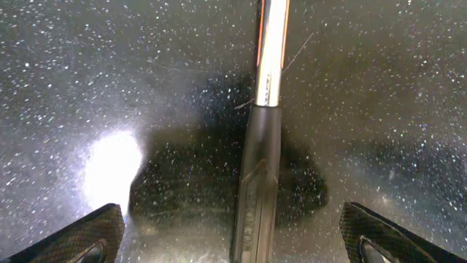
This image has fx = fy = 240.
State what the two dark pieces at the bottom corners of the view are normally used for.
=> Gripping and holding objects
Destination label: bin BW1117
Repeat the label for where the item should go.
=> Bin BW1117
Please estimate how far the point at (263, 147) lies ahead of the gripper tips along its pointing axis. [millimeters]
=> 13 millimetres
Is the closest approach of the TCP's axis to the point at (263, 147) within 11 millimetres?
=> nope
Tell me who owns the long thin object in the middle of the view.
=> I can't tell who owns it from a photo.
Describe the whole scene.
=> A long, thin object with a shiny metallic upper part and a black lower part lies on a dark, glossy, speckled surface. A bright reflection shows on the left, and the tips of two dark gripper fingers are visible at the bottom corners.
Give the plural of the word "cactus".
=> Cacti or cactuses
